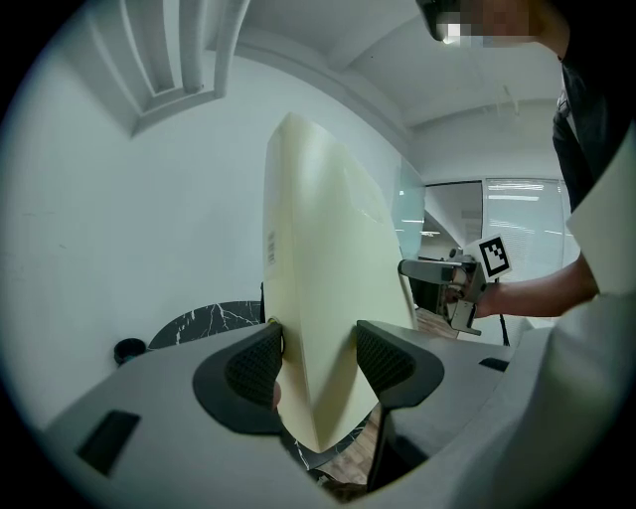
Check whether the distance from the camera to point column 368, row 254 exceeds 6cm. yes
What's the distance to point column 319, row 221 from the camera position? It's roughly 10.5cm from the lens.
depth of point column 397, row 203 It's about 187.6cm away.
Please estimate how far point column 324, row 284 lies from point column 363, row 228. approx 6.9cm
